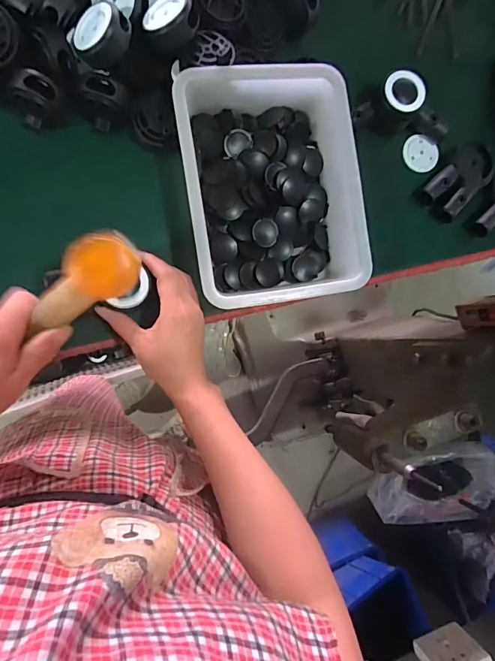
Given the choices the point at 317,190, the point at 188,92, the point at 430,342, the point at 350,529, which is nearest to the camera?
the point at 188,92

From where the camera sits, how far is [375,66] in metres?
0.52

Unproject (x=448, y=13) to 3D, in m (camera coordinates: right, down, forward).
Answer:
(0.249, -0.391, 0.521)

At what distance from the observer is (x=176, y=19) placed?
400mm

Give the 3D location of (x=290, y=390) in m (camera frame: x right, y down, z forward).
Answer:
(0.126, 0.174, 1.232)

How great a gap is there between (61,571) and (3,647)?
0.04 meters

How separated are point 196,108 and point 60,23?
0.476ft

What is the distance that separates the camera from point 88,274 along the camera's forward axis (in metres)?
0.34

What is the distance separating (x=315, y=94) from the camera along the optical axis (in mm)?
439

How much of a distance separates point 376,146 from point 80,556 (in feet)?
1.69

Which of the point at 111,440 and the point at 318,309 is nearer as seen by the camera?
the point at 111,440

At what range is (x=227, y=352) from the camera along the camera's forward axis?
1339 mm

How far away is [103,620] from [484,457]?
56.0 centimetres

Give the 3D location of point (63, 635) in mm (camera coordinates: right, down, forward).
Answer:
(-74, 123, 169)

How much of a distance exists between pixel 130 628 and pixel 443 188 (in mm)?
518

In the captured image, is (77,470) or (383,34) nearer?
(77,470)

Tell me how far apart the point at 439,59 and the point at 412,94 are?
0.11 metres

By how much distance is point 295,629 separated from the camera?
250 millimetres

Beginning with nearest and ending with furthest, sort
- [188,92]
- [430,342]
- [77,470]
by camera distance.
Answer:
1. [77,470]
2. [188,92]
3. [430,342]

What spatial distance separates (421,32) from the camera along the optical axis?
52.1cm

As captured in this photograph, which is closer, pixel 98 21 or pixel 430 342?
pixel 98 21

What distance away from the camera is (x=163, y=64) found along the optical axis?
43.5 centimetres

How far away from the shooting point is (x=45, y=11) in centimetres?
39.9
